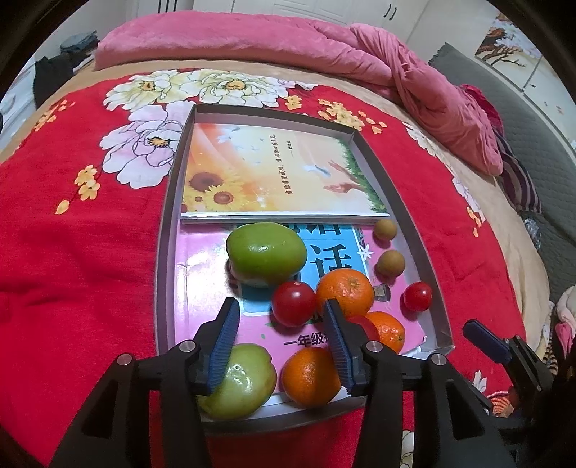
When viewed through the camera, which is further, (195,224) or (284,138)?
(284,138)

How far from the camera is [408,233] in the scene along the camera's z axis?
211mm

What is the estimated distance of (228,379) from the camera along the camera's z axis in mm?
92

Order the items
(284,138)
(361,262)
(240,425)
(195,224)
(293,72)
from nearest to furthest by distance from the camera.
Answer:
(240,425) < (195,224) < (361,262) < (284,138) < (293,72)

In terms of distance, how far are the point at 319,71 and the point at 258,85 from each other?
1.085ft

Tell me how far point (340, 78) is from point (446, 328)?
0.694 metres

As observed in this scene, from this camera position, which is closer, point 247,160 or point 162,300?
point 162,300

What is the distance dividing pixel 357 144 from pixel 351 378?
0.966 ft

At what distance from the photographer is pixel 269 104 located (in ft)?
0.937

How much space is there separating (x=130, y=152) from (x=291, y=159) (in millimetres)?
178

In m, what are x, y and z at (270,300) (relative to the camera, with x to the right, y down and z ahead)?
(-0.009, 0.039, 0.156)

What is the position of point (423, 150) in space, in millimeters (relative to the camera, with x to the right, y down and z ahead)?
(285, -196, 356)

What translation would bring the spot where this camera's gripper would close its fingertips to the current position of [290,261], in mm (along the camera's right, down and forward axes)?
(5, -25, 14)

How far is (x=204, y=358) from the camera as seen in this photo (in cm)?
7.4

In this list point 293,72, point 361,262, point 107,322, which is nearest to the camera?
point 107,322

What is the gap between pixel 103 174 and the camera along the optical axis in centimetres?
15.6

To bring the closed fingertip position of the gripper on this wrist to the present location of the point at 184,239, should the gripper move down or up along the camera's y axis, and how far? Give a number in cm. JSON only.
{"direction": "up", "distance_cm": 4.0}

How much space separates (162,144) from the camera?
0.200 meters

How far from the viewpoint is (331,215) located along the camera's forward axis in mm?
197

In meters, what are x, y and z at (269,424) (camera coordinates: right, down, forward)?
(-0.008, 0.099, 0.095)

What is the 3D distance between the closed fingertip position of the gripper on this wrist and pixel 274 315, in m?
0.027

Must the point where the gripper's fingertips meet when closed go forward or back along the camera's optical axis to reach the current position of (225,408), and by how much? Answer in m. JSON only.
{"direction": "back", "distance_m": 0.045}

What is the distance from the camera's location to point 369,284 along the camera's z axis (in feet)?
0.479

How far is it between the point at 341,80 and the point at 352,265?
23.94 inches

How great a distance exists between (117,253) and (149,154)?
0.114 m

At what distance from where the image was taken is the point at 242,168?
7.97 inches

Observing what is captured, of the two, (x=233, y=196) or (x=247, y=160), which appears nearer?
(x=233, y=196)
